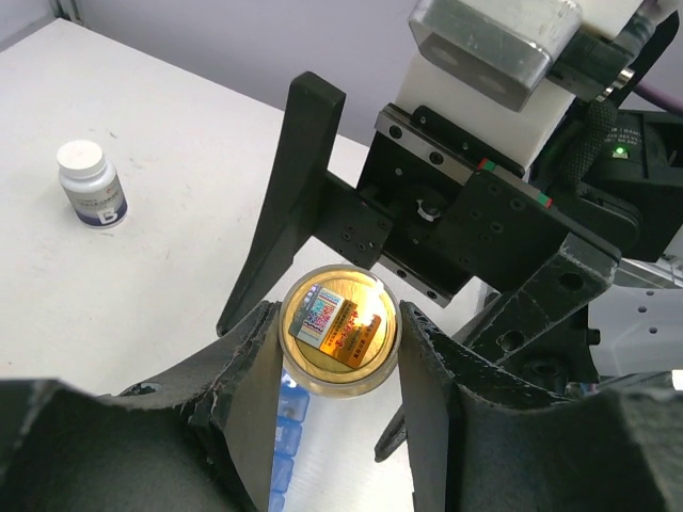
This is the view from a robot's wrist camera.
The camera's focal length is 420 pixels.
Q1. What's the physical length of the small white-capped bottle? No need to be exact. Tell me briefly.
A1. Best guess, 4 inches.

Q2. What does the small white-capped bottle measure across? No need to be exact. Tell me briefly.
A2. About 2 inches, judging by the image.

Q3. Guess how far the small white-capped bottle is from the lens. No need to be exact. Tell me briefly.
A3. I'd estimate 16 inches.

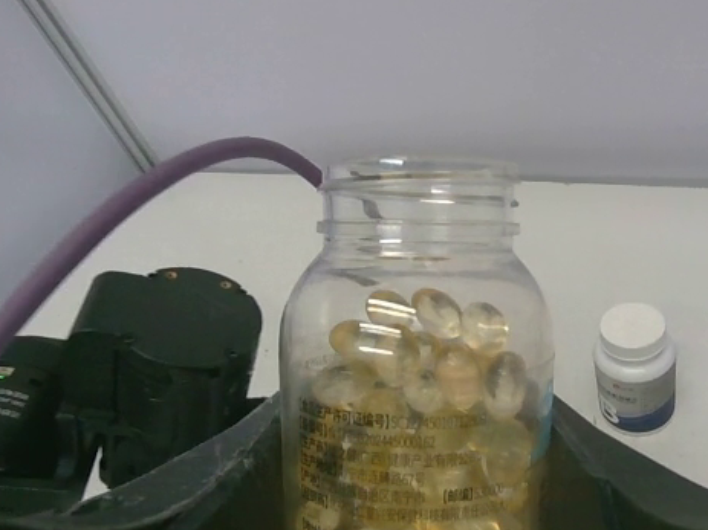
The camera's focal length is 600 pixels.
Q4. Guess how far the small round cap is from the lens. No need to be exact. Tell me briefly.
A4. I'd estimate 14 inches.

